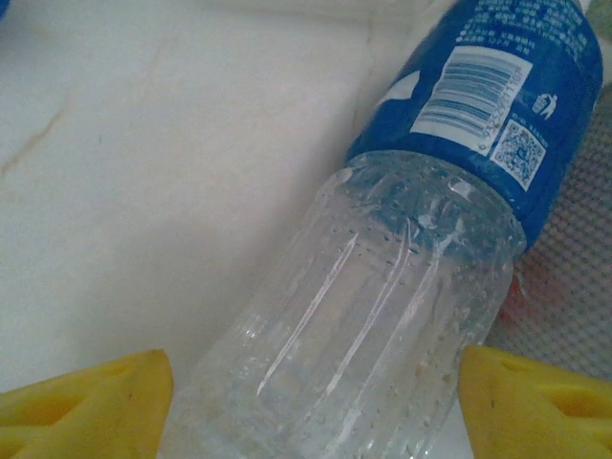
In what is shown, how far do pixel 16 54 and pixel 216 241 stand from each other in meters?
0.080

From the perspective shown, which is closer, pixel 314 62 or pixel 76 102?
pixel 76 102

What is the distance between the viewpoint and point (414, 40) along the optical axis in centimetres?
15.8

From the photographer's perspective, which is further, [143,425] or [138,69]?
[138,69]

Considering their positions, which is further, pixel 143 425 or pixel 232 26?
pixel 232 26

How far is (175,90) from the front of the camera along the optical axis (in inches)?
4.89

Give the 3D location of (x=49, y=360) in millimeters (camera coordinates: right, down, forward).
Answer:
(-75, 38, 109)

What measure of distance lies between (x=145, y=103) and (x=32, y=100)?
31 mm

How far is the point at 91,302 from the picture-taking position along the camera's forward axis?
113 millimetres

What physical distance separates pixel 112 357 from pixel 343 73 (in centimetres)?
12.8

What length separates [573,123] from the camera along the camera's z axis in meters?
0.102

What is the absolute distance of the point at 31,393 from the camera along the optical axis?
7.0 centimetres

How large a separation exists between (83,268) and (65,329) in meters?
0.019

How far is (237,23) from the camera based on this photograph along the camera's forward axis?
0.435 ft

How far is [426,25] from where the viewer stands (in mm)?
161

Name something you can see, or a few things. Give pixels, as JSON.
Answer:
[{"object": "blue-label bottle", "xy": [402, 288]}]

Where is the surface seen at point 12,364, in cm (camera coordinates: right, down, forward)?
(-8.3, 3.9, 10.6)

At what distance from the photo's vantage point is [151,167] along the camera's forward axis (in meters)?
0.121
